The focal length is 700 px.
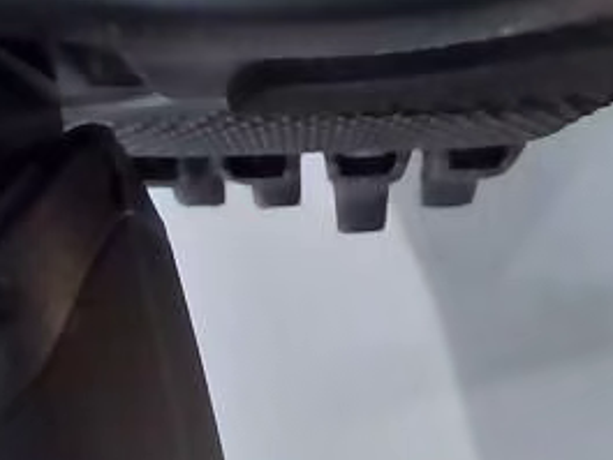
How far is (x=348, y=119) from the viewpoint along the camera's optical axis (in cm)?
8.1

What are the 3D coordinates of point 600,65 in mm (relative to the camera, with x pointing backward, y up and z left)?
(-69, 15, -27)

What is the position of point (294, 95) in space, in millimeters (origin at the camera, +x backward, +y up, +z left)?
(-73, 14, 1)

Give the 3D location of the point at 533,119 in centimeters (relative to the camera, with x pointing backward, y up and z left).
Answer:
(-8.2, 1.2, -2.5)

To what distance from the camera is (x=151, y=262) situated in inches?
3.05

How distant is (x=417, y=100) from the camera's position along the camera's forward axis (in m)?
0.075

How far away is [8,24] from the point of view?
6.0 centimetres

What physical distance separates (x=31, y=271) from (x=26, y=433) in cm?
1.3

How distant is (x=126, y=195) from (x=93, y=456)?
3.0 centimetres

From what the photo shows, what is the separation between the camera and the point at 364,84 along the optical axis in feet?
0.234

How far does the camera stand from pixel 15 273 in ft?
0.181

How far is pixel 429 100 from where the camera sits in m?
0.075

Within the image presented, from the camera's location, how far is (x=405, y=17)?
5.7 cm

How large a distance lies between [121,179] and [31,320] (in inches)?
0.97

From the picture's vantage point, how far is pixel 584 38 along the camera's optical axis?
0.064m
